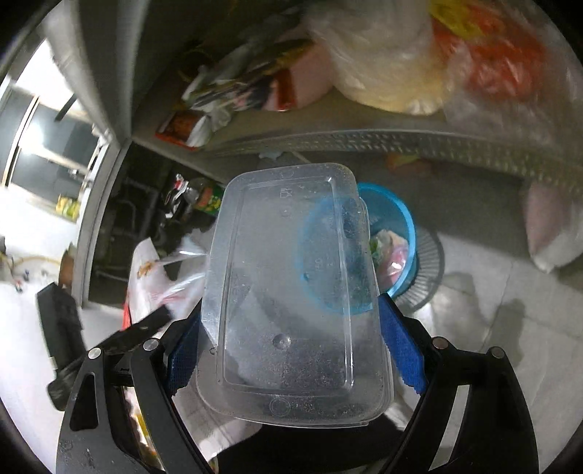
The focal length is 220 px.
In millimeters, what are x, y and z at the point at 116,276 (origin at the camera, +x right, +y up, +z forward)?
(-1367, -275, 1274)

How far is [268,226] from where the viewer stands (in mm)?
112

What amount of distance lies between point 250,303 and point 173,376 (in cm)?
4.7

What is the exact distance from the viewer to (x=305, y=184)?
11.9 cm

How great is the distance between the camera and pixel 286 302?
3.71 inches

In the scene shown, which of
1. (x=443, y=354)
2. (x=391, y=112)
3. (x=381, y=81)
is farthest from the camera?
(x=391, y=112)

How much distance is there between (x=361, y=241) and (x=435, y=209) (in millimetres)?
520

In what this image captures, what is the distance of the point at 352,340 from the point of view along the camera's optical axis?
0.08 m

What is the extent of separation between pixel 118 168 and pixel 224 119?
744 millimetres

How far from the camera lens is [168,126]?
0.75 meters

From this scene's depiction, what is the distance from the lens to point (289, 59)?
0.25 m

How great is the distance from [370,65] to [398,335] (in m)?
0.25

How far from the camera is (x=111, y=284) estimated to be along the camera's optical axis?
118.3cm

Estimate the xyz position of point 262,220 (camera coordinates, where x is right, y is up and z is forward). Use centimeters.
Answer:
(-1.8, 1.0, 11.5)

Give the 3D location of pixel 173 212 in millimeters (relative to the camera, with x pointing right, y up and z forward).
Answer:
(-693, 156, 1122)

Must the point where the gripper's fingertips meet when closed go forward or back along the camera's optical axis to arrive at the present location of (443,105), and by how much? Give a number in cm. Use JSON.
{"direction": "forward", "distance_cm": 2.4}

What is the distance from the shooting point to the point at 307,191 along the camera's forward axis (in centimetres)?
11.7

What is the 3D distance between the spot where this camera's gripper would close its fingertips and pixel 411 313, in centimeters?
47.0

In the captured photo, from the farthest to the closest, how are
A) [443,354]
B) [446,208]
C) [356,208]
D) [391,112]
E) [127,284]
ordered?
[127,284] > [446,208] > [391,112] > [356,208] > [443,354]

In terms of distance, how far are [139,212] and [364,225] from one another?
155.5 centimetres

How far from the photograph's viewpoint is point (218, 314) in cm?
9.5

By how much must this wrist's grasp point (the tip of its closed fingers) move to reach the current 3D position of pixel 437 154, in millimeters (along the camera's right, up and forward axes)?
(178, 147, 102)

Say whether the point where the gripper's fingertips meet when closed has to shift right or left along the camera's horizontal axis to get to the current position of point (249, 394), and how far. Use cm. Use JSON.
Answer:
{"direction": "left", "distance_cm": 2.1}

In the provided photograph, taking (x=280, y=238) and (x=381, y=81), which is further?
(x=381, y=81)

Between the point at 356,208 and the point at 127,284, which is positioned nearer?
the point at 356,208

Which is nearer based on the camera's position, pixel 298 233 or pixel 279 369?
pixel 279 369

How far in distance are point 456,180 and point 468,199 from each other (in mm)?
64
